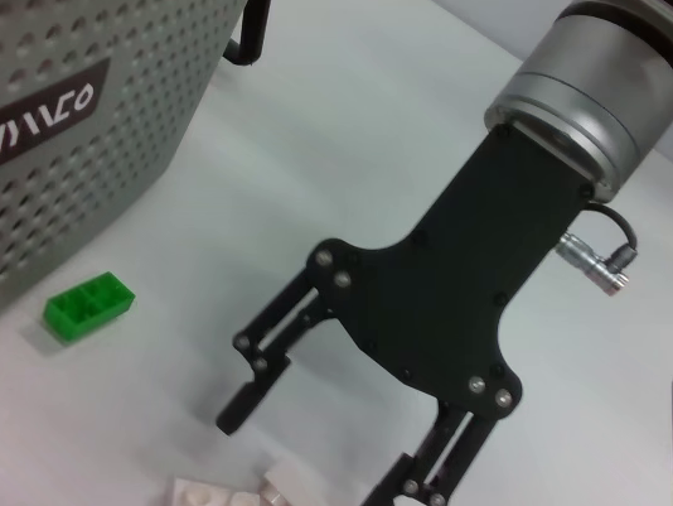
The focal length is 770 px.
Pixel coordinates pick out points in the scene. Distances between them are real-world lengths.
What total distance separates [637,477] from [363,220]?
0.665ft

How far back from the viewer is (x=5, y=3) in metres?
0.17

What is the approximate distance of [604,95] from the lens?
0.24m

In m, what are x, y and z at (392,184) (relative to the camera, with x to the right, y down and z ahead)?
(0.037, -0.045, 0.508)

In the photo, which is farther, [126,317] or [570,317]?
[570,317]

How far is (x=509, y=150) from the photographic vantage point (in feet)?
0.80

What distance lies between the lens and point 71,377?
282mm

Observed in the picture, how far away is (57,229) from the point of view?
27.2 centimetres

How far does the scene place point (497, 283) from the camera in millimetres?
247

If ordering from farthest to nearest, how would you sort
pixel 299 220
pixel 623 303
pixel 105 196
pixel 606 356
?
pixel 623 303
pixel 606 356
pixel 299 220
pixel 105 196

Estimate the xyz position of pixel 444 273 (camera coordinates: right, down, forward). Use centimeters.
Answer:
(3.5, 0.7, 24.8)

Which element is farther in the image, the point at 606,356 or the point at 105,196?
the point at 606,356

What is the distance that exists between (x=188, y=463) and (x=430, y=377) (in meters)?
0.10

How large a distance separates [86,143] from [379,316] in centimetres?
11.1

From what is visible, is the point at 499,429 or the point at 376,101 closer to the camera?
the point at 499,429

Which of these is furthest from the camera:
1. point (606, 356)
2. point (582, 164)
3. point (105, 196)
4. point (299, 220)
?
point (606, 356)

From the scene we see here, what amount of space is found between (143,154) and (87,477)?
12.9 centimetres

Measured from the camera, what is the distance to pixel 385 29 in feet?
2.37

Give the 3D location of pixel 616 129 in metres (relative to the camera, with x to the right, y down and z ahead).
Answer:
(0.085, -0.038, 0.236)

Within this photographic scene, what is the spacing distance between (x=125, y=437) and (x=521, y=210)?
0.16 m

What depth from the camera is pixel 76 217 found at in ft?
0.93

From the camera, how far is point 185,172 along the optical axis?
40.8 centimetres

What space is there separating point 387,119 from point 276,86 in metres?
0.09
